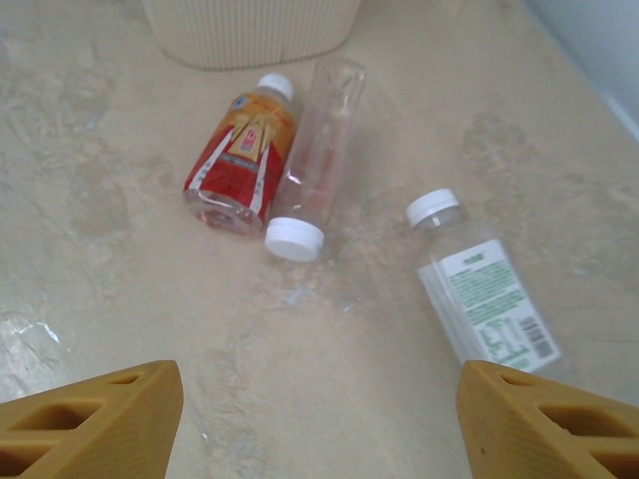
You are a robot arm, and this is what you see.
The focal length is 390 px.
Question: If the red-labelled bottle at 238,165 and the green-labelled bottle at 489,300 are sorted by x with reverse=False, which ends up last, the red-labelled bottle at 238,165 or the green-labelled bottle at 489,300?
Answer: the green-labelled bottle

Question: When shrinking the frame from the right edge only, which survives the crop longest, the green-labelled bottle at 489,300 or the red-labelled bottle at 238,165?
Answer: the red-labelled bottle

Question: Which side of the photo, bottom or top, should a crop start from so that the green-labelled bottle at 489,300 disappears before the red-labelled bottle at 238,165?
Answer: bottom

Question: If the picture loses rows of pixels from its top, does the red-labelled bottle at 238,165 outlast the green-labelled bottle at 489,300?
Answer: no

